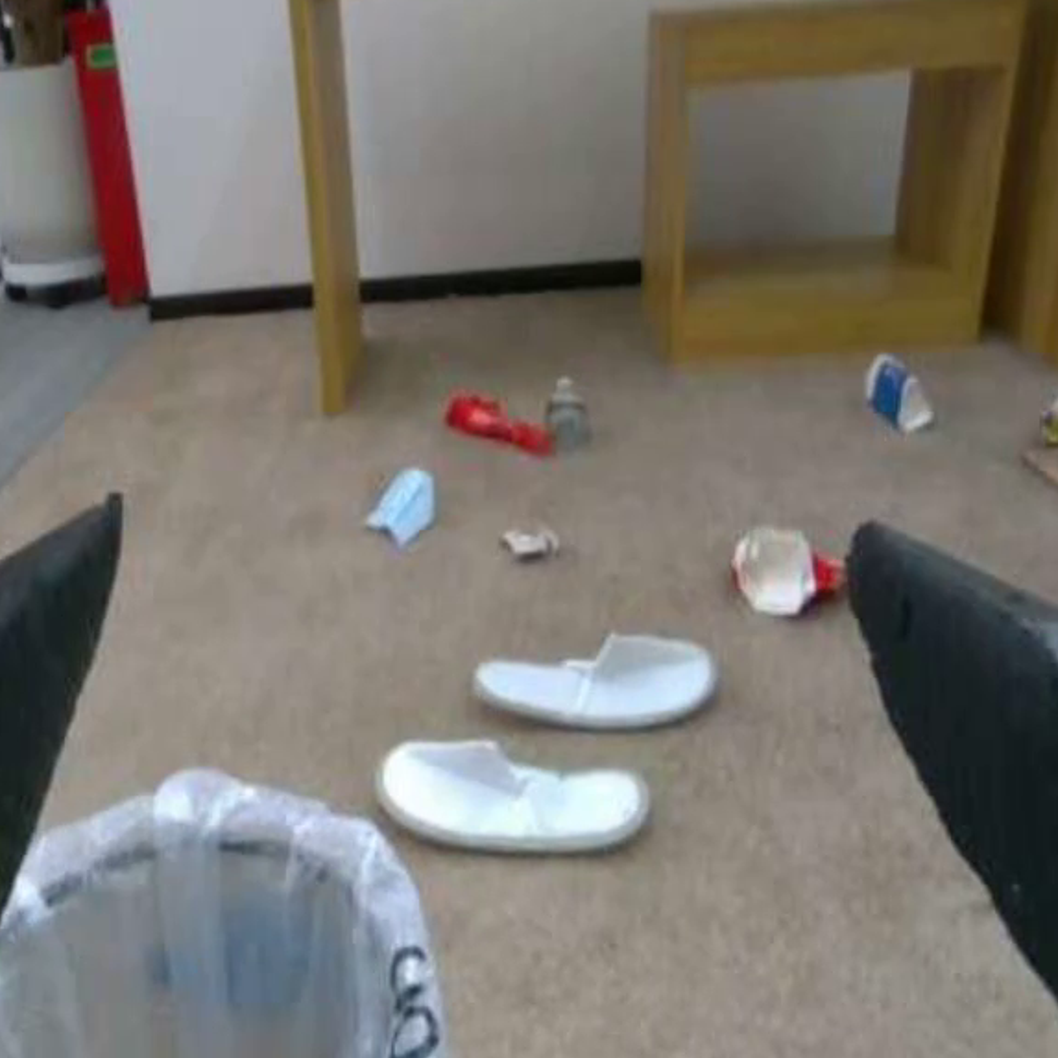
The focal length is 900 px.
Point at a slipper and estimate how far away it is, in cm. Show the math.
Position in the image: (464, 796)
Edge pixels: (376, 782), (648, 816)
Apparent size = sqrt((648 - 376)^2 + (816 - 782)^2) = 274 px
Physical size ≈ 25.8 cm
Distance = focal length * physical size / apparent size = 900 * 25.8 / 274 = 84.7 cm
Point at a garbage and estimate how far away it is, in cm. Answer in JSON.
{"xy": [780, 575], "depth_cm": 107.0}
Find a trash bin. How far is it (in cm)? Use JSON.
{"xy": [213, 953], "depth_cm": 49.5}
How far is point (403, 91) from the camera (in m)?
2.08
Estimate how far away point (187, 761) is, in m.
0.97
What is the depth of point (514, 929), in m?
0.77
